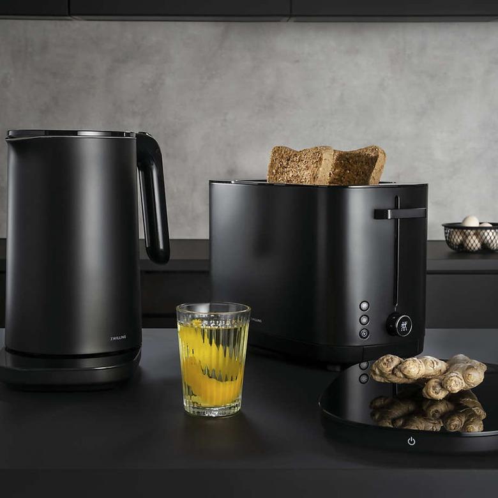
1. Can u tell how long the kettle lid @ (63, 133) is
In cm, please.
13 cm
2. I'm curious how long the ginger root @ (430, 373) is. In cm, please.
11 cm
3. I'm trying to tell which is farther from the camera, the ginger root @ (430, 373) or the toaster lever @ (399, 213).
the toaster lever
